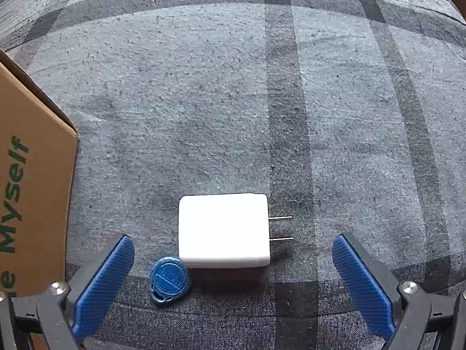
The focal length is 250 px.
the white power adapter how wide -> About 50 millimetres
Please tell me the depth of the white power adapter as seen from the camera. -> About 132 millimetres
